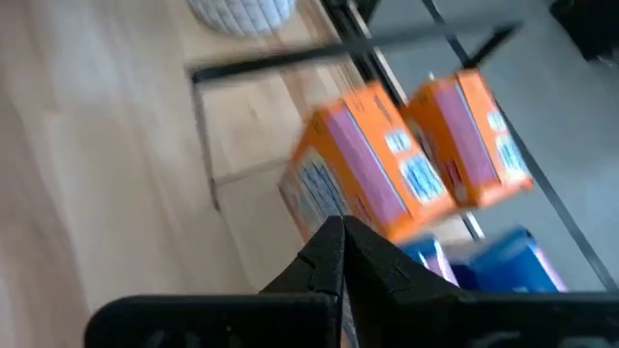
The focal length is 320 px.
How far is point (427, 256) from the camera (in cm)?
13.3
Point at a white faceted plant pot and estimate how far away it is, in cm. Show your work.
Pixel: (237, 17)
Opposite edges: (199, 17), (289, 17)
Span in pixels = 289 - 199 = 90 px
Actual span ~ 10.2 cm
Distance from the camera = focal length * actual span / span in pixels = 320 * 10.2 / 90 = 36.3 cm
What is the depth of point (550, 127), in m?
1.745
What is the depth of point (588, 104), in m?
1.902
